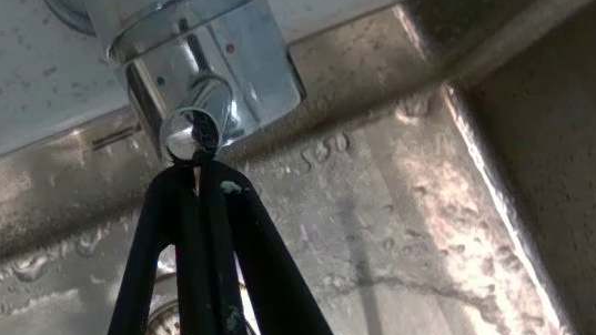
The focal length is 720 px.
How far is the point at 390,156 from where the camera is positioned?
0.47m

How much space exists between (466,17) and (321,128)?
0.454 feet

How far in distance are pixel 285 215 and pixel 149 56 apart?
279mm

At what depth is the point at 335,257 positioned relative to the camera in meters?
0.45

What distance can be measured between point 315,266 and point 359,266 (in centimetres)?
2.7

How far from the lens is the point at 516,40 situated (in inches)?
15.62

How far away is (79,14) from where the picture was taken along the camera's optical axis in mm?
238

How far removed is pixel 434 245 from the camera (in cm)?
47.3

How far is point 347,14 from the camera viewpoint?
25.3cm

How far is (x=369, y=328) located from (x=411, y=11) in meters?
0.23

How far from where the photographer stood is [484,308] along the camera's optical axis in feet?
1.56

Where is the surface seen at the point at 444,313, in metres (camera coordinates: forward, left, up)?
(0.469, -0.087, -0.091)

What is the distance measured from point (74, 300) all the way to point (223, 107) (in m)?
0.27

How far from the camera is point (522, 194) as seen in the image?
1.497 feet

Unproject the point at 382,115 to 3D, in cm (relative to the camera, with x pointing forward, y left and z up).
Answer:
(47.4, -4.9, 3.2)

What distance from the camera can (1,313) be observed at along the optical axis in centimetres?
39.7

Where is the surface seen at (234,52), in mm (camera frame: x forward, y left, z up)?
(183, 16, 29)
